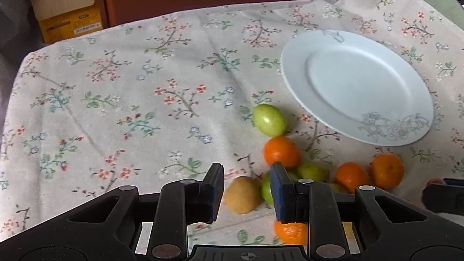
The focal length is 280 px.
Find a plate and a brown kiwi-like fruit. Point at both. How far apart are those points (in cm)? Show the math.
Plate: at (355, 87), depth ≈ 32.4 cm
Brown kiwi-like fruit: at (243, 196), depth ≈ 19.7 cm
Offset in the image plane ≈ 15.9 cm
Depth offset = 32.4 − 19.7 = 12.7 cm
Total distance = √(offset in the image plane² + depth offset²) = √(15.9² + 12.7²) = 20.3 cm
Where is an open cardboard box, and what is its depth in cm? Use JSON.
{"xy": [64, 0], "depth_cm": 38.8}
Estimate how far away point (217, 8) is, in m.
0.397
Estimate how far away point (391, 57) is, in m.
0.370
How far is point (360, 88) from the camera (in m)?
0.324
